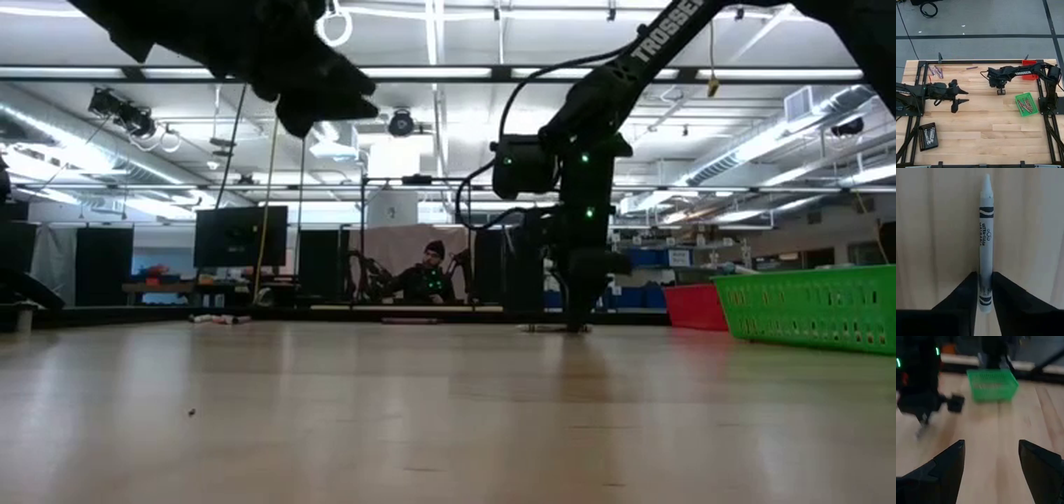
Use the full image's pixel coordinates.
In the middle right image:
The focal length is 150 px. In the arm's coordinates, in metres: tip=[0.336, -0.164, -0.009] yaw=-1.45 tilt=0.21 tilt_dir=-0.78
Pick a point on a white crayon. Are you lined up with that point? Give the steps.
White crayon: pixel (986, 238)
Where the gripper would land: (984, 278)
Offset right in the image ≈ -0.004 m
Offset up in the image ≈ 0.032 m
Image right, in the arm's axes = (cos(yaw), sin(yaw)) = (cos(-1.45), sin(-1.45)) = (0.121, -0.993)
Image up, in the arm's axes = (-sin(yaw), cos(yaw)) = (0.993, 0.121)
Move = offset right × image right + offset up × image up = -0.004 × (0.121, -0.993) + 0.032 × (0.993, 0.121) = (0.031, 0.008) m
New position = tip + move = (0.336, -0.164) + (0.031, 0.008) = (0.367, -0.156) m
Length of the move = √(0.031² + 0.008²) = 0.032 m
Lined up (within 0.02 m)? 0.032 ≥ 0.02, so no
